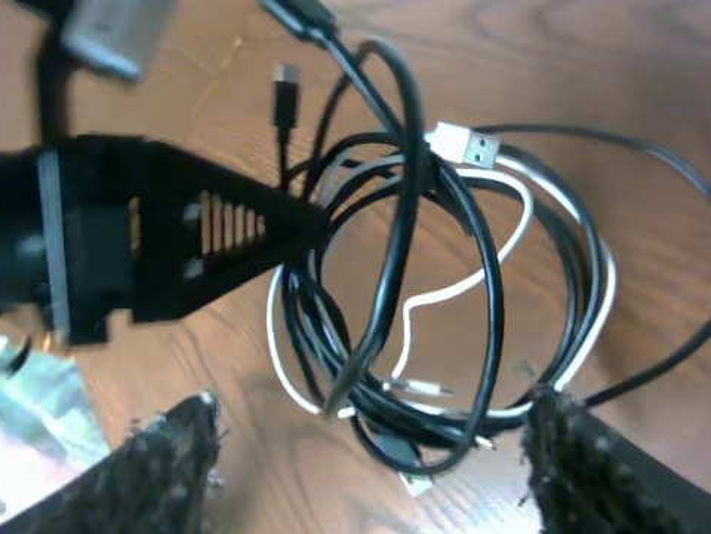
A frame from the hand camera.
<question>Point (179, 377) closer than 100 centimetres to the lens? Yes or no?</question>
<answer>yes</answer>
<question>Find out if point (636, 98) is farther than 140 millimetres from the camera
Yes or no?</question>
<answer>yes</answer>
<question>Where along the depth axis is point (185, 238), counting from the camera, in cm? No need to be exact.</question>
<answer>around 16 centimetres</answer>
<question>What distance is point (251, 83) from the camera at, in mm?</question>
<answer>around 786 millimetres</answer>
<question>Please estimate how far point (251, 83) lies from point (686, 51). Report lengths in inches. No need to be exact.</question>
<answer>around 24 inches</answer>
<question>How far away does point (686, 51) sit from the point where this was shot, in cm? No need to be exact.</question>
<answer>around 34 centimetres</answer>
